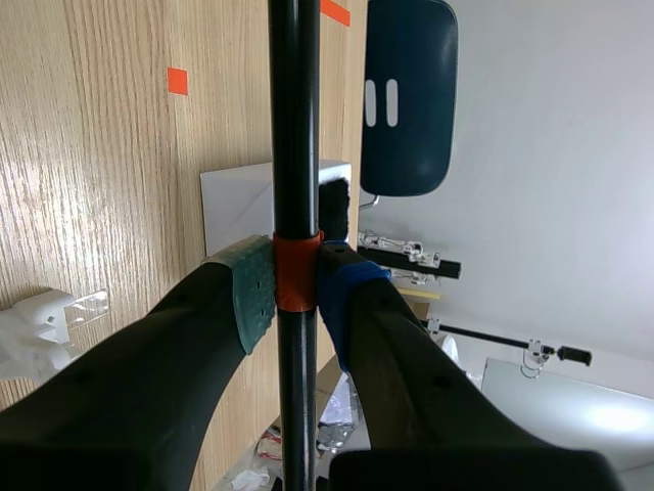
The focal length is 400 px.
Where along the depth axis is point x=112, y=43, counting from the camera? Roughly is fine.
Estimated at 26 cm.
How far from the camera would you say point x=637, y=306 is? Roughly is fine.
192 cm.
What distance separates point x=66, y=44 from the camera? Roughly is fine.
Maybe 24 cm.
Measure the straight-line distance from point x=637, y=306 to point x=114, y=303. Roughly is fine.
They're about 232 cm apart.
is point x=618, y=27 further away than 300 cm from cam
No
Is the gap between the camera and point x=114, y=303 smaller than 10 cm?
No
